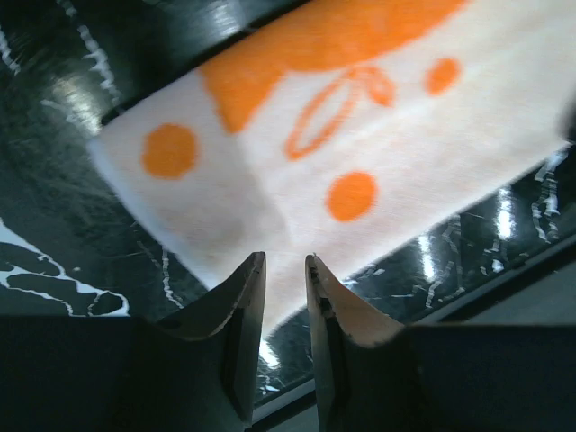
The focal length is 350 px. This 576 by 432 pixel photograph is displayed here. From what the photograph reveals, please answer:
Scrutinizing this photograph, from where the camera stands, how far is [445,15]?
0.13 meters

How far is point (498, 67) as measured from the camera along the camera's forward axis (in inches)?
6.26

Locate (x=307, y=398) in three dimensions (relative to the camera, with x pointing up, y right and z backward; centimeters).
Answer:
(-14.3, 1.4, -28.0)

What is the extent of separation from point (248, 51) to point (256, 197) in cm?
5.6

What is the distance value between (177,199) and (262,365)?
152 mm

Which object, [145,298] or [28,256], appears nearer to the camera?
[28,256]

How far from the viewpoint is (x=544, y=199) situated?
0.802ft

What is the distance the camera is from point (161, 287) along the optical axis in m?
0.18

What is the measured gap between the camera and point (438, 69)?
0.479ft

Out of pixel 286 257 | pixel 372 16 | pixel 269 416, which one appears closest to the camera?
pixel 372 16

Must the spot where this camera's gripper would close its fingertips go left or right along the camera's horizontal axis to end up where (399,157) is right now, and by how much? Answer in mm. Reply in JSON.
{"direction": "right", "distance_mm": 54}

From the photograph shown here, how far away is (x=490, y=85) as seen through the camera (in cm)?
16.3

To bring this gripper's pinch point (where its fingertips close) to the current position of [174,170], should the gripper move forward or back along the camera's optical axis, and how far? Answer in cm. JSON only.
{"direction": "back", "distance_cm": 2.3}

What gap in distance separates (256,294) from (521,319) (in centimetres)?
29.9

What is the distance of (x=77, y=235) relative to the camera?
154 mm

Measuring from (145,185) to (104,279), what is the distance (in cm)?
7.0

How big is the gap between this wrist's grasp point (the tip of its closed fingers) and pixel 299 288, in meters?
0.04

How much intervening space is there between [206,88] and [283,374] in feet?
0.67

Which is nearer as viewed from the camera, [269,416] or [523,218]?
[523,218]

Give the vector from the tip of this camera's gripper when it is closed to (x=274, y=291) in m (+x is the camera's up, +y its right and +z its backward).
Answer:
(-0.017, -0.005, -0.027)

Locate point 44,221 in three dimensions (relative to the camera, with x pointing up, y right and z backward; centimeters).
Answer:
(-0.1, -10.3, -14.6)

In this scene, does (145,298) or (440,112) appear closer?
(440,112)

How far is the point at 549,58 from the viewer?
165mm

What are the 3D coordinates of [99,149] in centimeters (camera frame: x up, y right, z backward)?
(2.4, -6.4, -11.8)

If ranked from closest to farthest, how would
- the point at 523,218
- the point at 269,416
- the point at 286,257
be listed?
the point at 286,257, the point at 523,218, the point at 269,416

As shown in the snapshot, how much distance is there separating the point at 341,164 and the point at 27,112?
0.12 meters

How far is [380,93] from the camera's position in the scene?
0.14 metres
